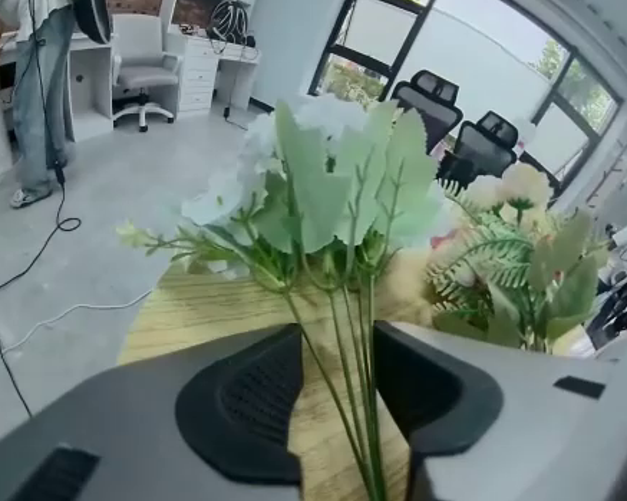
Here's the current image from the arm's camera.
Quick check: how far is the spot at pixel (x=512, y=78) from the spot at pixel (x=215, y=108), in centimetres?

341.6

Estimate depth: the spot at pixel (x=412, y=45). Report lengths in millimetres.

1608

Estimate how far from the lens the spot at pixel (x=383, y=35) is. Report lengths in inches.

66.3

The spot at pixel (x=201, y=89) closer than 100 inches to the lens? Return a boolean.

True

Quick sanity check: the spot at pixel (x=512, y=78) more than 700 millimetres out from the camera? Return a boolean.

True

